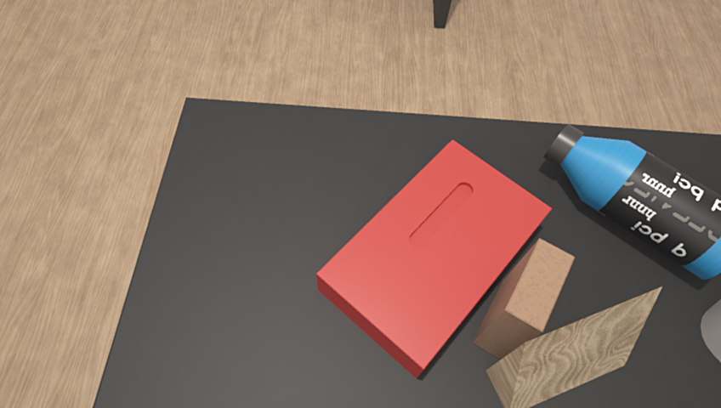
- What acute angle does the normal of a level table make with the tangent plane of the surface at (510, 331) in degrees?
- About 0 deg.
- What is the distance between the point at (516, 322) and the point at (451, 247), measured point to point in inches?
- About 2.8 inches.
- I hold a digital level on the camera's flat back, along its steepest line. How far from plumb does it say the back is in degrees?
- About 60 deg.
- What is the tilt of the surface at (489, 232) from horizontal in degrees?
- About 0 deg.
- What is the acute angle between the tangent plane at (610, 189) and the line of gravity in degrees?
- About 29 deg.
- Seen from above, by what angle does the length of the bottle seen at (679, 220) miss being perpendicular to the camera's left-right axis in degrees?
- About 54 deg.
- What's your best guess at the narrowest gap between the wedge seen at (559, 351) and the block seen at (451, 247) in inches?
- About 1.2 inches.
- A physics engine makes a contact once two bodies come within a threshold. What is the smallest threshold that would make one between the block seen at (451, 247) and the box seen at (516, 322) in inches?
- About 0.2 inches.
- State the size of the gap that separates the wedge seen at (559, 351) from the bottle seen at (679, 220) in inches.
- About 2.6 inches.
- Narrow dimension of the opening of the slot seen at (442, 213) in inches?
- About 0.4 inches.
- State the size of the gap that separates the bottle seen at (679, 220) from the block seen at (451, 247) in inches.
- About 1.3 inches.
